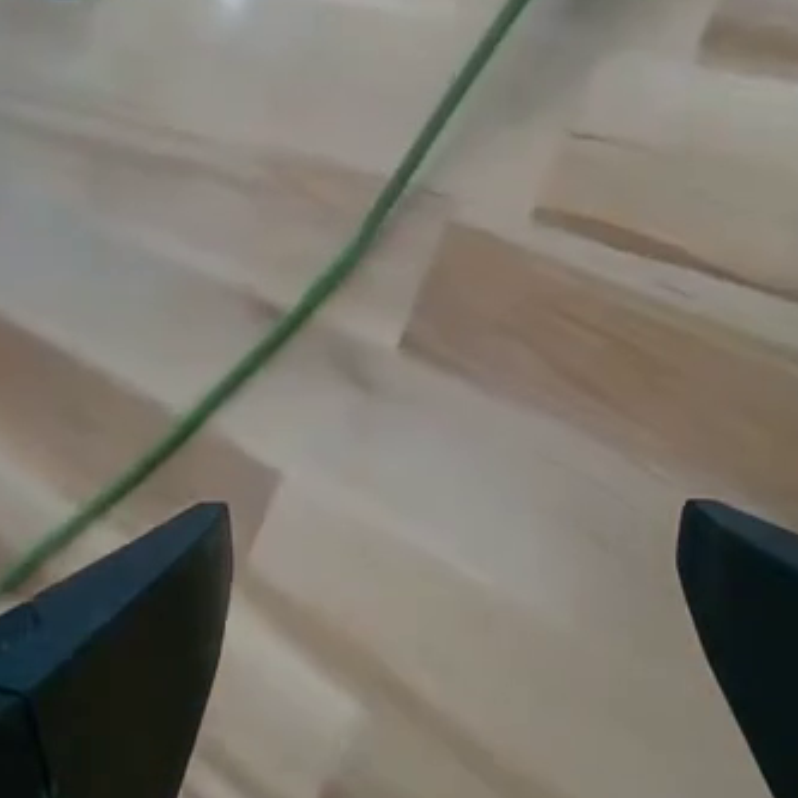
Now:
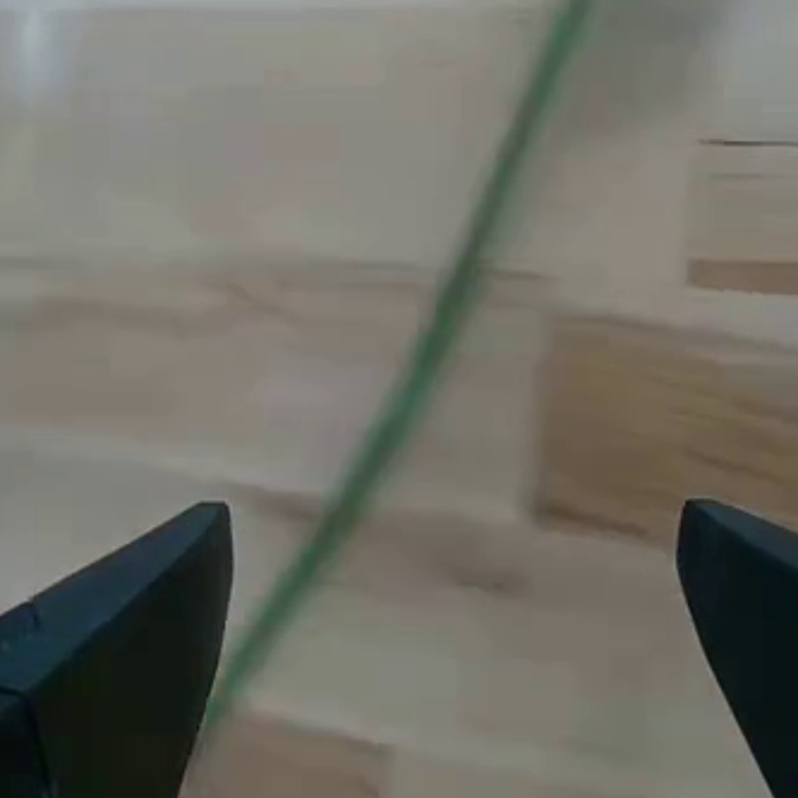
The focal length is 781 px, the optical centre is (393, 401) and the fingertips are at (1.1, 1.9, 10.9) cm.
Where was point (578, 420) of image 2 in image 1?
[444, 293]
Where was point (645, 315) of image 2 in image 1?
[503, 234]
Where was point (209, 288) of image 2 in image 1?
[262, 166]
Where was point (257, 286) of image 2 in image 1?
[289, 170]
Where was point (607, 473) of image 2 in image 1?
[451, 330]
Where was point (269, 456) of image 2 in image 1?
[262, 276]
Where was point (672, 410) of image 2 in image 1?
[501, 299]
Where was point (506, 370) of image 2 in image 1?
[412, 251]
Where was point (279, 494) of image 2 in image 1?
[261, 301]
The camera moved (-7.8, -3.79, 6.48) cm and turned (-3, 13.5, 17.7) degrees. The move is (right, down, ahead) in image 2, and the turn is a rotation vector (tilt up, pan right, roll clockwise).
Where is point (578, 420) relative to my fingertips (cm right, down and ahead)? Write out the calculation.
Match in image 1: (444, 293)
Lens distortion: small
Without the rotation = (444, 293) rotated by (3, -13.5, -17.7) degrees = (218, 267)
Disparity in x = 218 − 578 = -360 px
Pixels from centre = 218 − 393 = -175 px
Depth = (focal length × move right − pixels from centre × move ahead) / disparity = (781 × (-7.8) − (-175) × 6.48) / (-360) = (-6091.8 − (-1134)) / (-360) = -4957.8 / (-360) = 13.8 cm
Right of the camera = (x − centre x) × depth / focal length = (578 − 393) × 13.8 / 781 = 3.3 cm
Down from the camera = (y − centre y) × depth / focal length = (420 − 401) × 13.8 / 781 = 0.3 cm
From the fingertips = (right, down, depth) − fingertips = (3.3, 0.3, 13.8) − (1.1, 1.9, 10.9) = (2.2, -1.6, 2.9) cm
Would closing now pinch that exact spot? no
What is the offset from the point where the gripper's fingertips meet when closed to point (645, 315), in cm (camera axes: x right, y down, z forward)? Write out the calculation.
Match in image 1: (503, 234)
Lens distortion: small
Without the rotation = (503, 234) rotated by (3, -13.5, -17.7) degrees = (258, 193)
Disparity in x = 258 − 645 = -387 px
Pixels from centre = 258 − 393 = -135 px
Depth = (focal length × move right − pixels from centre × move ahead) / disparity = (781 × (-7.8) − (-135) × 6.48) / (-387) = (-6091.8 − (-874.8)) / (-387) = -5217 / (-387) = 13.5 cm
Right of the camera = (x − centre x) × depth / focal length = (645 − 393) × 13.5 / 781 = 4.4 cm
Down from the camera = (y − centre y) × depth / focal length = (315 − 401) × 13.5 / 781 = -1.5 cm
From the fingertips = (right, down, depth) − fingertips = (4.4, -1.5, 13.5) − (1.1, 1.9, 10.9) = (3.3, -3.4, 2.6) cm
Would closing now pinch that exact spot? no
